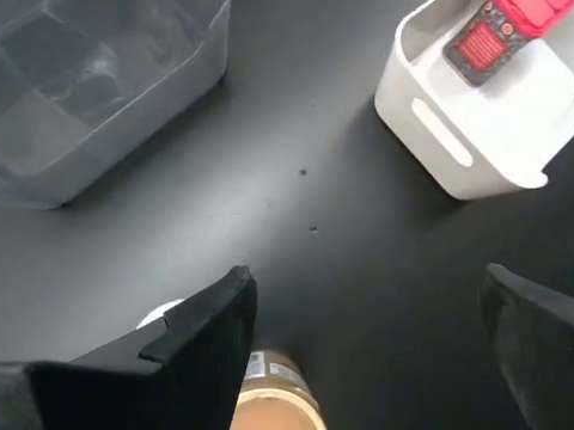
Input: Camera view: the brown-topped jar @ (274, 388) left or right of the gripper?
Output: left
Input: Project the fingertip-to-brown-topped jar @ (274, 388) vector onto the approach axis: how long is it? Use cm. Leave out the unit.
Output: 3.8
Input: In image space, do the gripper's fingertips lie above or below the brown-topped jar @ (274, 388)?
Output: above
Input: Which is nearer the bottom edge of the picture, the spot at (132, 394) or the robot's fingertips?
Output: the spot at (132, 394)
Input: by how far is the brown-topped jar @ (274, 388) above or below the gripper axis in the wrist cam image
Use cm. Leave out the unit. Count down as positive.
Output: 7.4
